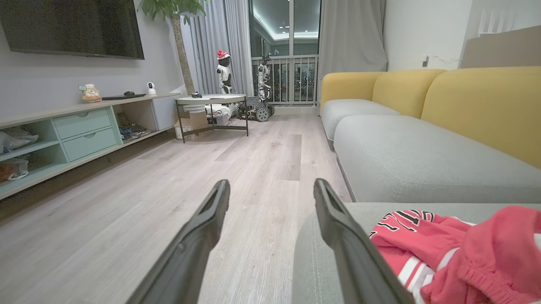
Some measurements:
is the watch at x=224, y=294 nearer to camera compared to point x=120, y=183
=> No watch in view, so I can't say.
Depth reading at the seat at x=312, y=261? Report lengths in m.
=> 0.38 meters
